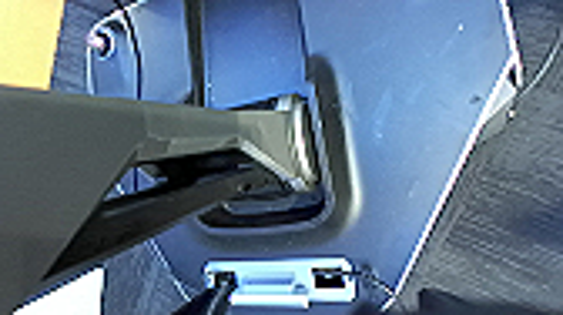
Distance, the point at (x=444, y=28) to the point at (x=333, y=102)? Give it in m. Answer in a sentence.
The 3D distance between the point at (x=444, y=28) and the point at (x=333, y=102) comes to 0.157m.
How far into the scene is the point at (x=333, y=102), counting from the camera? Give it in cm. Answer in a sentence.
The distance between the lens and the point at (x=333, y=102) is 40.1cm.
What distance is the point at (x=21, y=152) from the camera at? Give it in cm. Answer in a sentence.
Seen from the camera, the point at (x=21, y=152) lies at a depth of 9.8cm.
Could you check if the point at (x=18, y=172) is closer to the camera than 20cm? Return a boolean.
True
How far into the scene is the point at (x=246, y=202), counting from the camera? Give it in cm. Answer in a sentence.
The point at (x=246, y=202) has a depth from the camera of 46.9cm.
